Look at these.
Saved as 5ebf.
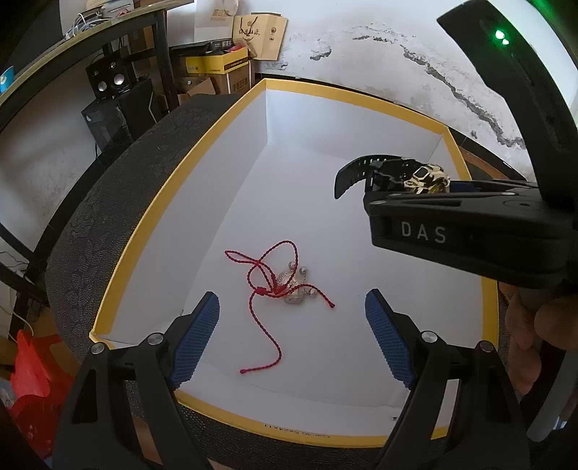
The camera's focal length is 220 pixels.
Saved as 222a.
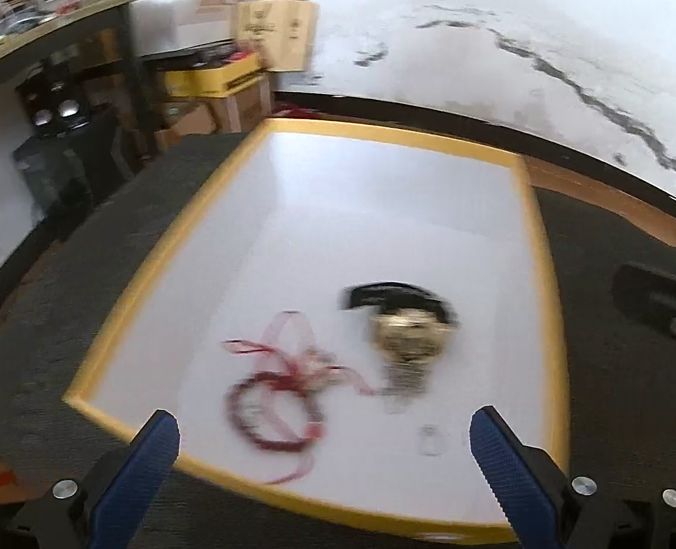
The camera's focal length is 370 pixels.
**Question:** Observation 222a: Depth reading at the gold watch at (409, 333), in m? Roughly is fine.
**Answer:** Roughly 0.25 metres.

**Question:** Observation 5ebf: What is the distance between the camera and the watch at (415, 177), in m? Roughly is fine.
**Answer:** Estimated at 0.12 metres.

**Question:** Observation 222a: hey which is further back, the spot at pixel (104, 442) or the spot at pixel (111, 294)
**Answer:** It would be the spot at pixel (111, 294).

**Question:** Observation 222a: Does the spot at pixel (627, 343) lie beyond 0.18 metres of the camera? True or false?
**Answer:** true

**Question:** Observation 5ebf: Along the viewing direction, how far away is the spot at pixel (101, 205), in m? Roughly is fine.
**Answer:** The depth is 0.25 metres.

